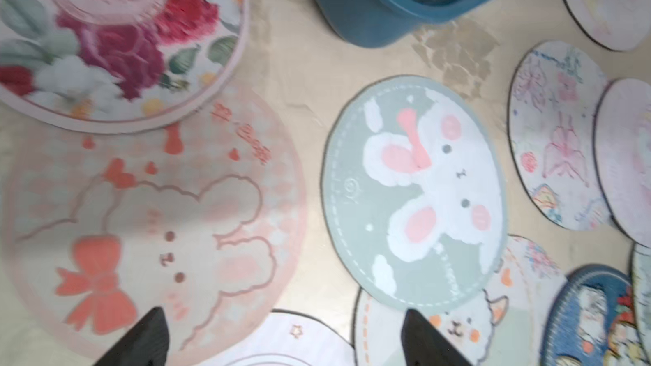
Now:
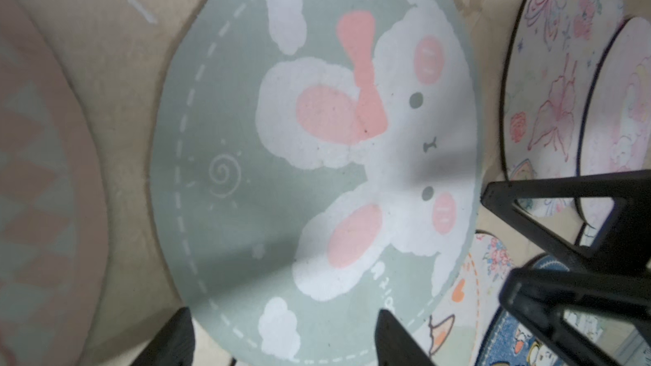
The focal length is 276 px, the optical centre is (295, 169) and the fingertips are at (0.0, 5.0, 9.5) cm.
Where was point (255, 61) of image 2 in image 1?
[361, 136]
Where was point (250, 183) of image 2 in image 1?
[362, 192]
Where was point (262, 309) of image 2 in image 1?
[373, 260]
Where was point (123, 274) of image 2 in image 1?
[311, 233]
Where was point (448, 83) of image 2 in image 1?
[466, 138]
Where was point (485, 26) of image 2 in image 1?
[486, 104]
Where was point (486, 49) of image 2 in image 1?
[489, 117]
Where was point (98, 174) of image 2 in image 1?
[304, 186]
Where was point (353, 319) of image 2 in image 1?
[427, 279]
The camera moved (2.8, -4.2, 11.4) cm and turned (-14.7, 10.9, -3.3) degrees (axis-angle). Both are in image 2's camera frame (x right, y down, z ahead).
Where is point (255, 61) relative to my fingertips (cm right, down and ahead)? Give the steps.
Match in image 1: (361, 136)
Lens distortion: small
With the camera's turn undone = (361, 136) rotated by (14.7, -10.9, 3.3) degrees = (313, 65)
Disparity in x = 313 − 255 = 58 px
Pixels from centre = 313 − 295 = 18 px
Depth = (focal length × move right − pixels from centre × move ahead) / disparity = (276 × 2.8 − 18 × 11.4) / 58 = (772.8 − 205.2) / 58 = 567.6 / 58 = 9.8 cm
Right of the camera ≈ -1.4 cm
Down from the camera ≈ -3.6 cm
Offset = (right, down, depth) − fingertips = (-1.4, -3.6, 9.8) − (0.0, 5.0, 9.5) = (-1.4, -8.6, 0.3) cm
Would closing now pinch that exact spot? no
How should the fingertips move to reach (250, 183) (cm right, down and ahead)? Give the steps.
Match in image 1: (362, 192)
Lens distortion: small
With the camera's turn undone = (362, 192) rotated by (14.7, -10.9, 3.3) degrees = (309, 123)
Disparity in y = 123 − 183 = -60 px
Pixels from centre = 123 − 169 = -46 px
Depth = (focal length × move down − pixels from centre × move ahead) / disparity = (276 × (-4.2) − (-46) × 11.4) / (-60) = (-1159.2 − (-524.4)) / (-60) = -634.8 / (-60) = 10.6 cm
Right of the camera = (x − centre x) × depth / focal length = (250 − 295) × 10.6 / 276 = -1.7 cm
Down from the camera = (y − centre y) × depth / focal length = (183 − 169) × 10.6 / 276 = 0.5 cm
Offset = (right, down, depth) − fingertips = (-1.7, 0.5, 10.6) − (0.0, 5.0, 9.5) = (-1.7, -4.5, 1.1) cm
Would closing now pinch that exact spot? no
